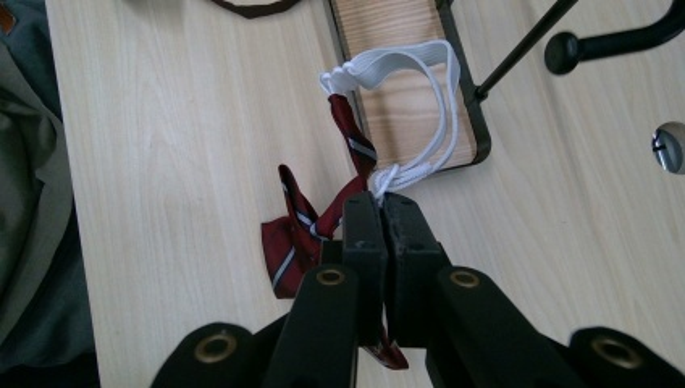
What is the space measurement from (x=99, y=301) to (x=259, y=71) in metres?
0.220

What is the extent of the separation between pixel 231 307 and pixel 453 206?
0.638 ft

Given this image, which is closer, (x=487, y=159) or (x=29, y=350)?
(x=487, y=159)

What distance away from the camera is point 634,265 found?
0.965ft

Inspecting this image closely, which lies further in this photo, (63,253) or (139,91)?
(63,253)

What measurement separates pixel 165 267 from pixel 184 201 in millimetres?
53

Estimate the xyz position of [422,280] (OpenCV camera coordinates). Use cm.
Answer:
(1.7, 1.9, 7.5)

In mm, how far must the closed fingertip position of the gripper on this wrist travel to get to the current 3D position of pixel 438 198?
194

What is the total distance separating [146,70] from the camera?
292 millimetres

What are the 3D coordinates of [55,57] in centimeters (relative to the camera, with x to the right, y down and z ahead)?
(-23.7, -11.3, 28.9)

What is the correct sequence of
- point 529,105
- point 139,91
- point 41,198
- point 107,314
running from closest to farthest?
point 107,314, point 139,91, point 529,105, point 41,198

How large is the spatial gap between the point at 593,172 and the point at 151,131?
0.377 m

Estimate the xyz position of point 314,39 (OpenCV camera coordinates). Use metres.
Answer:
(-0.024, -0.134, 0.306)

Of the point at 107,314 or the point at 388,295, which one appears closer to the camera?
the point at 388,295

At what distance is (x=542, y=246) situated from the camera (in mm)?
292

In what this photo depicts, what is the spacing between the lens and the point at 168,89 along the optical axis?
291mm

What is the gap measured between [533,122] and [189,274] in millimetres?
315

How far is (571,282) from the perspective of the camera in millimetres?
289

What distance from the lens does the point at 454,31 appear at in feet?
0.989

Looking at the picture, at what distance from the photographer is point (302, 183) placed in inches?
11.30

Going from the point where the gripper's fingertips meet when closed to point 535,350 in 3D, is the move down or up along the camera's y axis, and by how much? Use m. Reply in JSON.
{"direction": "down", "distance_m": 0.017}

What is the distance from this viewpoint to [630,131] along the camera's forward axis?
0.313 metres

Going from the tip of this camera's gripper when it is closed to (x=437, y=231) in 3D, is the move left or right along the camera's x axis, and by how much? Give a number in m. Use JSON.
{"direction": "right", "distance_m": 0.069}

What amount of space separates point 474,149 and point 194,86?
0.238 meters

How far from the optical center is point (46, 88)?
0.339 metres

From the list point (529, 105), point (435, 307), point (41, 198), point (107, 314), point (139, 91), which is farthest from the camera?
point (41, 198)

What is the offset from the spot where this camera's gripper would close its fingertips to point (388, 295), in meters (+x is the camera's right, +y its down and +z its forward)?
(0.002, 0.017, -0.031)
